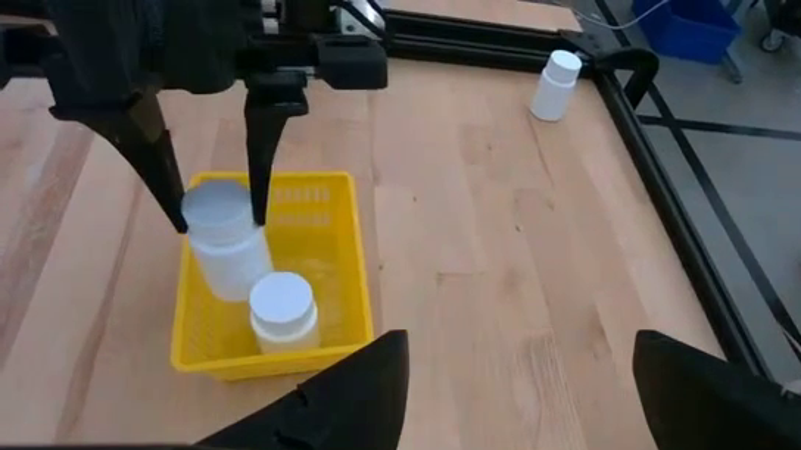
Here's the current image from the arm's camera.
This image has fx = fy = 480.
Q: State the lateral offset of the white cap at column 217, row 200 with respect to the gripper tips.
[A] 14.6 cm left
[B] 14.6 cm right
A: A
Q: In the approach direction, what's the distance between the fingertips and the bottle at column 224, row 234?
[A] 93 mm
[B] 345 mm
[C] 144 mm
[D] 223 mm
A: C
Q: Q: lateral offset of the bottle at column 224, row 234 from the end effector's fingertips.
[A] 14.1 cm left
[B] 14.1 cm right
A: A
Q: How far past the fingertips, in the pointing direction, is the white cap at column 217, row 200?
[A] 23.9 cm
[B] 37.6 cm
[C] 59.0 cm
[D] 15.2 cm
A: D
